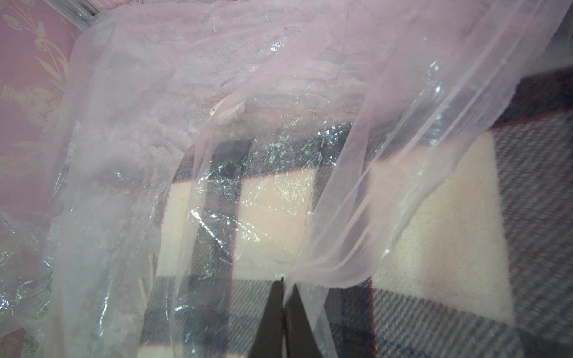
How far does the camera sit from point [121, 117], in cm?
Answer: Roughly 29.8 cm from the viewpoint.
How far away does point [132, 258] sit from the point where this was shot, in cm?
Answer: Its depth is about 23.5 cm.
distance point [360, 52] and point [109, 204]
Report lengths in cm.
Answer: About 35.8 cm apart.
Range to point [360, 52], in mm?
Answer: I'd estimate 224 mm.
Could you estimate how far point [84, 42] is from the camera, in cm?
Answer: Somewhere near 38.2 cm.
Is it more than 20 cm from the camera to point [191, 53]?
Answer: yes
